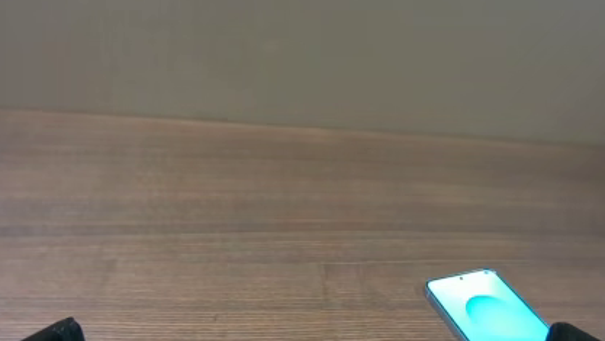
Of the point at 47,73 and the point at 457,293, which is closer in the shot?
the point at 457,293

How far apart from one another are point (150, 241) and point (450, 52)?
436mm

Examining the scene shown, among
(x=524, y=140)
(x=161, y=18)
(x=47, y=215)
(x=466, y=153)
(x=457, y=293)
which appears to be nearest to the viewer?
(x=457, y=293)

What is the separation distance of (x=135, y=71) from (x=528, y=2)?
494 mm

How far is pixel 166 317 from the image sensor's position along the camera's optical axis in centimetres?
32.4

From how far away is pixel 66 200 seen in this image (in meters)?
0.431

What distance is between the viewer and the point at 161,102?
60.0cm

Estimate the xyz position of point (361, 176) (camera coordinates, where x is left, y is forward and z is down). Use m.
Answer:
(-0.068, 0.534, 0.007)

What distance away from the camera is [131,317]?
321 millimetres

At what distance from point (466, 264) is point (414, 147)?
0.240 m

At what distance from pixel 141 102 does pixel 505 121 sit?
1.625 feet

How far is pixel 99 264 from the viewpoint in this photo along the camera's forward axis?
1.190ft

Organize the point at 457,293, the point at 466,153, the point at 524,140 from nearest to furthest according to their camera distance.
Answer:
the point at 457,293, the point at 466,153, the point at 524,140

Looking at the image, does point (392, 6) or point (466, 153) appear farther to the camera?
point (466, 153)

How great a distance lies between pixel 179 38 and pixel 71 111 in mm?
165

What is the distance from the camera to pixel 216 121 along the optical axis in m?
0.619

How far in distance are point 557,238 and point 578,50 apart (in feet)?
0.982

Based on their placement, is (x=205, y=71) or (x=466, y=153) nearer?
(x=205, y=71)

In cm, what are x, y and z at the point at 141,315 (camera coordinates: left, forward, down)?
(11.0, 32.3, 9.9)

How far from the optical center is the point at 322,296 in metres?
0.356

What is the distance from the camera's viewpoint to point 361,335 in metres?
0.326

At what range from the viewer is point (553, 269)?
416 millimetres

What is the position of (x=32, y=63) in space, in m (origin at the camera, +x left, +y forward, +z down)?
(0.314, 0.561, -0.125)
